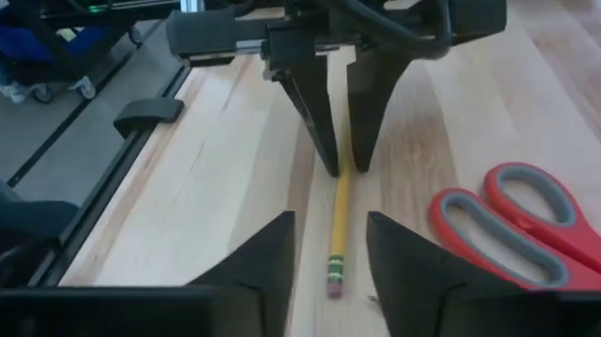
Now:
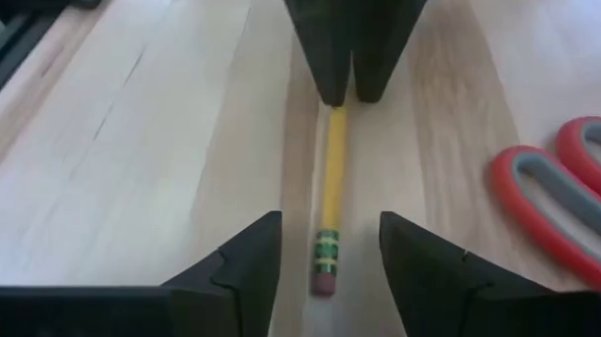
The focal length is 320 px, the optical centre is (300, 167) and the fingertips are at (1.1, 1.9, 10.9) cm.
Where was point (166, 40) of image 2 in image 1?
[216, 137]
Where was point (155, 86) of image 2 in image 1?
[210, 167]
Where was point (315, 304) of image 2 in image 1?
[329, 305]
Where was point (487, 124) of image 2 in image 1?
[434, 175]
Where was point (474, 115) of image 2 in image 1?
[425, 169]
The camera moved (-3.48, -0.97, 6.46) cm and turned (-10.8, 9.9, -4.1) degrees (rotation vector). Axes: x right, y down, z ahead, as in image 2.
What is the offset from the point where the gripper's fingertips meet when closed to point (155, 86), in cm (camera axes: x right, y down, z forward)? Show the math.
Same point in image 1: (210, 167)
Lens distortion: small, but the parallax is too slight for a reliable depth
Depth ≈ 14.3 cm
Right of the camera = (x − centre x) × depth ÷ focal length = (155 − 300) × 14.3 ÷ 320 = -6.5 cm
Down from the camera = (y − centre y) × depth ÷ focal length = (86 − 167) × 14.3 ÷ 320 = -3.6 cm
From the fingertips = (right, down, depth) − fingertips = (-6.5, -3.6, 14.3) − (1.1, 1.9, 10.9) = (-7.6, -5.5, 3.4) cm
Between the fingers? no
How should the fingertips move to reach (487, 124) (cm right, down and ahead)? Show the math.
Same point in image 1: (434, 175)
Lens distortion: small
Corrected for the turn = (434, 175) rotated by (10.8, -9.9, 4.1) degrees = (375, 123)
Parallax in x = 375 − 487 = -112 px
Pixels from centre = 375 − 300 = 75 px
Depth = (focal length × move right − pixels from centre × move ahead) ÷ parallax = (320 × (-3.48) − 75 × 6.46) ÷ (-112) = (-1113.6 − 484.5) ÷ (-112) = -1598.1 ÷ (-112) = 14.3 cm
Right of the camera = (x − centre x) × depth ÷ focal length = (487 − 300) × 14.3 ÷ 320 = 8.4 cm
Down from the camera = (y − centre y) × depth ÷ focal length = (124 − 167) × 14.3 ÷ 320 = -1.9 cm
From the fingertips = (right, down, depth) − fingertips = (8.4, -1.9, 14.3) − (1.1, 1.9, 10.9) = (7.3, -3.8, 3.4) cm
Between the fingers? no
